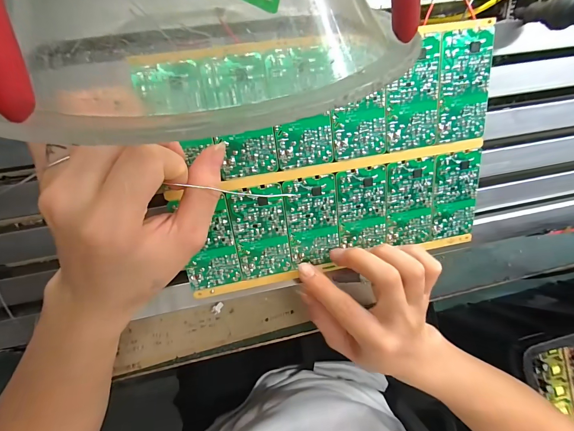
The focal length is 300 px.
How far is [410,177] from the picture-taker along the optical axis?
23.5cm

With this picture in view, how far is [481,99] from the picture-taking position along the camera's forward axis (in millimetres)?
222

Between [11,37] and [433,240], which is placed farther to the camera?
[433,240]

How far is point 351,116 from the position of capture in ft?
0.69

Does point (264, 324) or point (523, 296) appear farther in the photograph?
point (523, 296)

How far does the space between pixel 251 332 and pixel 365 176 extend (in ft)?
0.62

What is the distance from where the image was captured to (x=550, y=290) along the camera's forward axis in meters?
0.68

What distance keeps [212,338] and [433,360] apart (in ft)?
0.69

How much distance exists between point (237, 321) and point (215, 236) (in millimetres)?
118

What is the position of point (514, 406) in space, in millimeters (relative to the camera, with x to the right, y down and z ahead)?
(238, 199, 315)

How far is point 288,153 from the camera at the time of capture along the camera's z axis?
0.695 feet

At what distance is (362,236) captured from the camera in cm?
24.7

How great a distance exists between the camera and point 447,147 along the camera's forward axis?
231 mm

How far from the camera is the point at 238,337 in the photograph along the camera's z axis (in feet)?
0.99

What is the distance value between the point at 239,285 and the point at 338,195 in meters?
0.11

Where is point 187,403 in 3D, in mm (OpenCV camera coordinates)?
(-152, 287, 463)

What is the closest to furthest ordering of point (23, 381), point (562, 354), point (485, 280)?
point (23, 381)
point (485, 280)
point (562, 354)

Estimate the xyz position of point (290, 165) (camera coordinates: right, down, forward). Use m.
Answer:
(0.003, -0.036, 0.214)

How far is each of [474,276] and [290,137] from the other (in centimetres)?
27.3

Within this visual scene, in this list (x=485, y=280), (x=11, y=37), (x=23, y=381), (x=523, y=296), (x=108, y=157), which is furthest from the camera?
(x=523, y=296)

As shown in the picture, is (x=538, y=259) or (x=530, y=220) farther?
(x=538, y=259)

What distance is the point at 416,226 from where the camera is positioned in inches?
9.96

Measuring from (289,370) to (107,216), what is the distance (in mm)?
381
